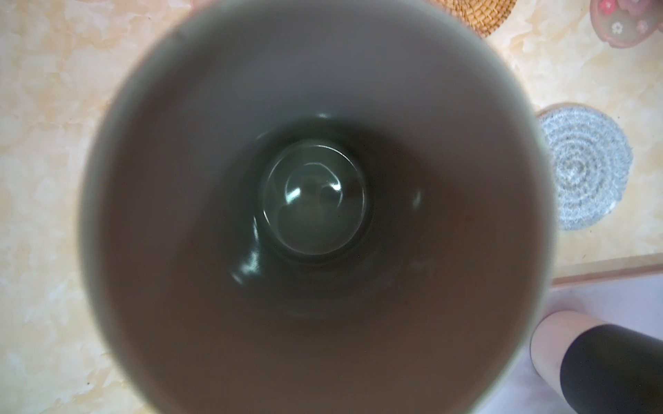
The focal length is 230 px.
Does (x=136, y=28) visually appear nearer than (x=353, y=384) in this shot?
No

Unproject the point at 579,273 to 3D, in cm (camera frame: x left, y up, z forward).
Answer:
(-23.9, -6.2, 21.8)

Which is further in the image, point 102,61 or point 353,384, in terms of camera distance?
point 102,61

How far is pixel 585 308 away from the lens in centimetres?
21.6

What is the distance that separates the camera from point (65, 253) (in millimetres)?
215

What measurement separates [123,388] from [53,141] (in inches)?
8.85

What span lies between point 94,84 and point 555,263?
0.457 m

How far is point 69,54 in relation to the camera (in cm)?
21.2

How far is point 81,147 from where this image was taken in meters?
0.213

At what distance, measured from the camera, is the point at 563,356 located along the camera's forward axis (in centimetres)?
18.6

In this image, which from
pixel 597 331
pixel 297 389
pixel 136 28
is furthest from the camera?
pixel 136 28

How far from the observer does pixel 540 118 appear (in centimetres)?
21.0

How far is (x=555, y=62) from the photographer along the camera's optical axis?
215 mm

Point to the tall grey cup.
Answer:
[315, 200]

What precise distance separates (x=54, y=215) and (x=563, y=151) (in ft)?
1.543

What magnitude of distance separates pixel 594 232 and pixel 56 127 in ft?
1.671

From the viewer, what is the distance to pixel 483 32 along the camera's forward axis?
0.208 meters

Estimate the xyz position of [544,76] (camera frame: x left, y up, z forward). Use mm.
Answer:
(-203, 110, 215)
